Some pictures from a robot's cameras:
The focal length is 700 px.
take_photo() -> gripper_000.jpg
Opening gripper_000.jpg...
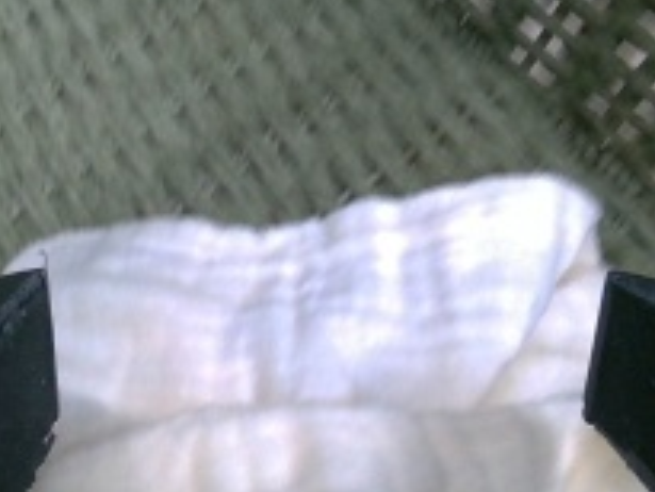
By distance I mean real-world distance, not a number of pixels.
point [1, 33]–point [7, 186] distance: 2 in.
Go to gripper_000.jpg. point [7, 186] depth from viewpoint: 7 in.
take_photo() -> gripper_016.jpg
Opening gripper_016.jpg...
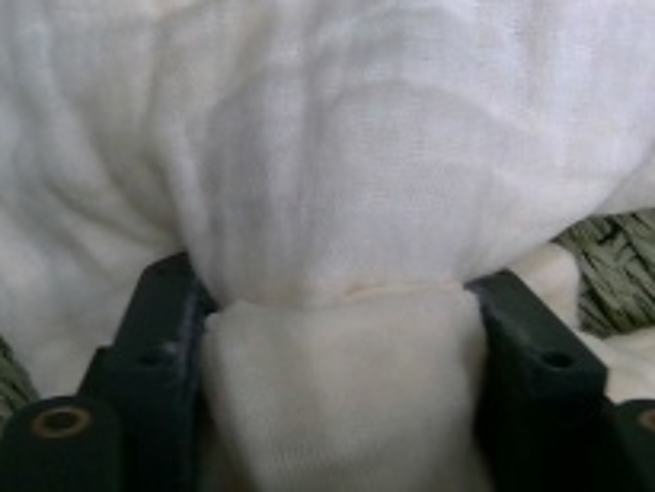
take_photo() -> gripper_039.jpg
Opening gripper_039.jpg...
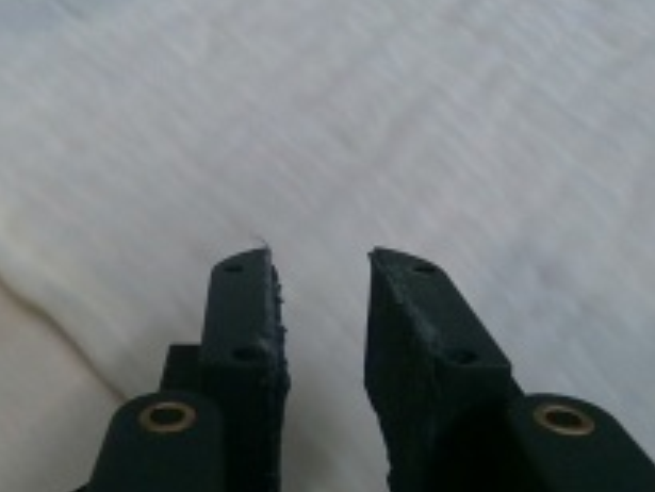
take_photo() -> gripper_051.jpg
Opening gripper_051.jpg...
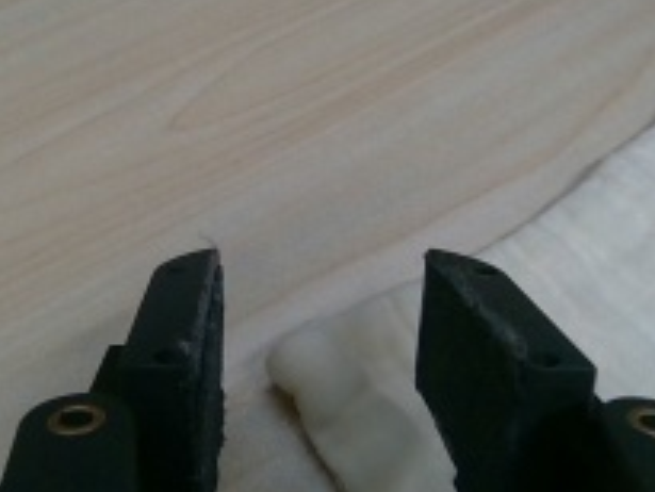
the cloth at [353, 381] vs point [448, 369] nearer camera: Point [448, 369].
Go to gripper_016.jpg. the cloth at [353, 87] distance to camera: 3 in.
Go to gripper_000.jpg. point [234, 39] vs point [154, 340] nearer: Point [154, 340].
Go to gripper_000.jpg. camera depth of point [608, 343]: 4 in.
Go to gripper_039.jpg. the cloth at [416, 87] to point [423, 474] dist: 5 in.
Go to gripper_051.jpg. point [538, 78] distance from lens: 7 in.
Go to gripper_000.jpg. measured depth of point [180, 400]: 6 in.
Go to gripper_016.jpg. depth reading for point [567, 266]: 4 in.
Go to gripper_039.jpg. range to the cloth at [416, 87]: 7 in.
